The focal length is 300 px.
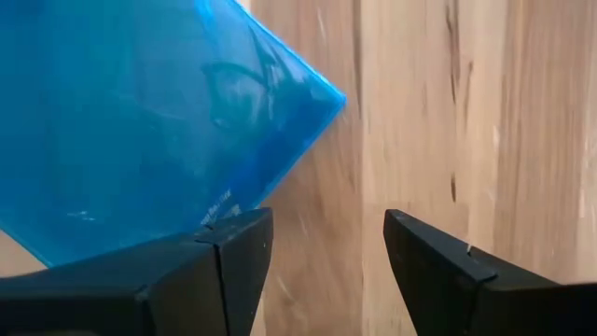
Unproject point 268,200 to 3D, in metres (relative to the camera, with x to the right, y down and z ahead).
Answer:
(-0.015, 0.014, 0.133)

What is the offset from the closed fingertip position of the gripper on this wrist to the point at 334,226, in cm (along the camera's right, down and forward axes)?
(0.3, 0.7, 2.3)

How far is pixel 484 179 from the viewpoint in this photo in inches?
4.88

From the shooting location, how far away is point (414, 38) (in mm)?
119

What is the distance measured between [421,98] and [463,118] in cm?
1.9

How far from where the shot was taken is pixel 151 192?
5.33 inches

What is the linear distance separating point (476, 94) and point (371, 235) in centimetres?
7.2

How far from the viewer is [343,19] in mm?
121

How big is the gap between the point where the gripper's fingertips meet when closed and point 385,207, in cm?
3.2

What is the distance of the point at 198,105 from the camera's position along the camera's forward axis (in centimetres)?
12.9

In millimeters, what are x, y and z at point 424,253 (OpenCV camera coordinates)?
(31, 22, 77)

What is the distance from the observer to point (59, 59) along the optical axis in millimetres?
131

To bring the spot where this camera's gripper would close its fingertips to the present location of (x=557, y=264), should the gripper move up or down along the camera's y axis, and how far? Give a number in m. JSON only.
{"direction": "down", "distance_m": 0.022}

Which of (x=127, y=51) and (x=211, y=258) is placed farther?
(x=127, y=51)

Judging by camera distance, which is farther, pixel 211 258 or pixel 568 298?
pixel 211 258

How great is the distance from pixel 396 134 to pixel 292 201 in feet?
0.172

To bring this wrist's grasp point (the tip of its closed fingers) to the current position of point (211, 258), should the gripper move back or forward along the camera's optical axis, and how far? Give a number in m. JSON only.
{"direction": "back", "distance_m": 0.047}

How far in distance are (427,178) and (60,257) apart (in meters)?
0.174

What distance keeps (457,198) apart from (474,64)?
0.054 metres

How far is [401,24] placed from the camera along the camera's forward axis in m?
0.119

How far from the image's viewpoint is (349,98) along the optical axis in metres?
0.124

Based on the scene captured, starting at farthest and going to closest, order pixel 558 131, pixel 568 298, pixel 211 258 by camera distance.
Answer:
1. pixel 558 131
2. pixel 211 258
3. pixel 568 298

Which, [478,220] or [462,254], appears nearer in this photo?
[462,254]

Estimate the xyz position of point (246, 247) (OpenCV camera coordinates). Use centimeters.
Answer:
(-1.4, 2.0, 7.6)

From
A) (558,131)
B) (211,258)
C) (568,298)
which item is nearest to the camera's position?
(568,298)

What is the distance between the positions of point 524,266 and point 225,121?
0.142 m

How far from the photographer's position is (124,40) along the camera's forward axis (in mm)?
128
